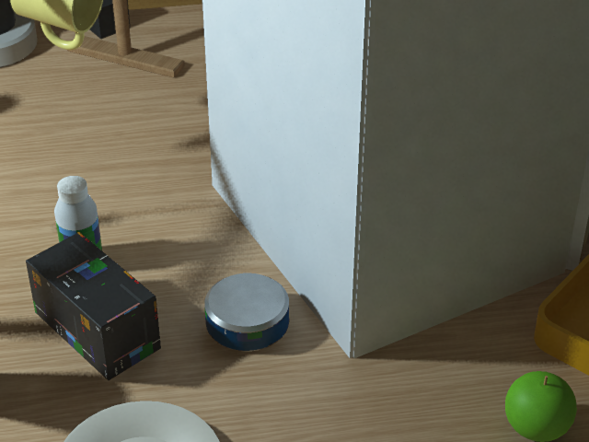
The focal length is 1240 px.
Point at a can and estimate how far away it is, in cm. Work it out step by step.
Position in the image: (247, 312)
Endpoints: (205, 312), (288, 312)
Span in the image = 288 - 205 = 83 px
Actual span ≈ 8.2 cm
Distance = focal length * actual span / span in the image = 1240 * 8.2 / 83 = 122.5 cm
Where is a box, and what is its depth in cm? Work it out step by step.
Position in the image: (94, 305)
Endpoints: (39, 252), (149, 354)
Span in the image = sqrt((149 - 39)^2 + (354 - 252)^2) = 150 px
Actual span ≈ 15.0 cm
Distance = focal length * actual span / span in the image = 1240 * 15.0 / 150 = 124.0 cm
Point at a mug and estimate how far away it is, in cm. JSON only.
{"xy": [61, 17], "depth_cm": 134.6}
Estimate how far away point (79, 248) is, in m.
1.25
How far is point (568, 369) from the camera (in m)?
1.22
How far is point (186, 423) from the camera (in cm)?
115.2
